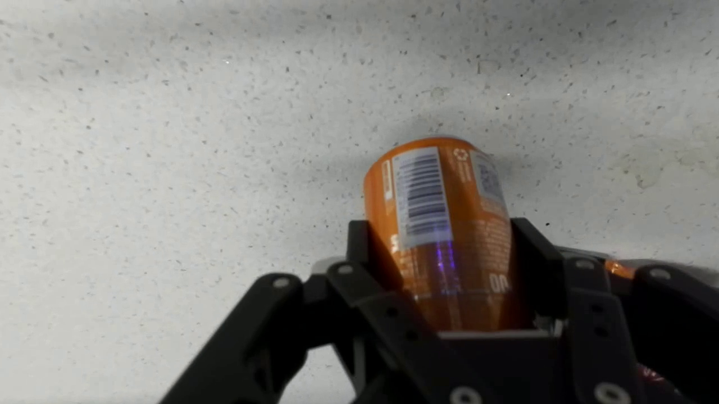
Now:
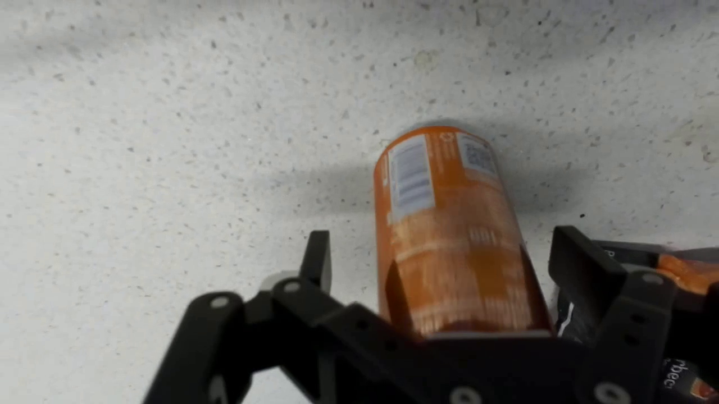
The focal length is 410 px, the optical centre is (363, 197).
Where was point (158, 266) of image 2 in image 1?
[200, 242]
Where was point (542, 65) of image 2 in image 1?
[522, 105]
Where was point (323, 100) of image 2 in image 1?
[361, 116]
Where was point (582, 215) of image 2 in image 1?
[547, 224]
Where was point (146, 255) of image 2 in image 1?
[194, 232]
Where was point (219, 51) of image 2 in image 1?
[291, 74]
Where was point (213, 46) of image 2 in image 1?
[287, 70]
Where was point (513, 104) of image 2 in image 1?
[499, 131]
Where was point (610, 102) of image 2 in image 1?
[570, 136]
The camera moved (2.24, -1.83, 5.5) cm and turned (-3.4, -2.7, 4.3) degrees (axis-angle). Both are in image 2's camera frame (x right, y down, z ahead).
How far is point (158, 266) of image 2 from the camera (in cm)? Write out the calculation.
In image 1: (200, 242)
Lens distortion: small
With the camera's turn undone = (200, 242) rotated by (3.4, 2.7, -4.3) degrees = (226, 228)
Parallax in x = 226 - 158 = 68 px
Pixels from centre = 226 - 363 = -137 px
Depth = (focal length * move right - pixels from centre * move ahead) / parallax = (410 * 2.24 - (-137) * 5.5) / 68 = (918.4 - (-753.5)) / 68 = 1671.9 / 68 = 24.6 cm
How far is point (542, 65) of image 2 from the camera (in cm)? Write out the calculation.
In image 1: (522, 105)
Lens distortion: small
With the camera's turn undone = (522, 105) rotated by (3.4, 2.7, -4.3) degrees = (539, 64)
Parallax in x = 539 - 542 = -3 px, too small to triangulate
Depth ~ 16.5 cm
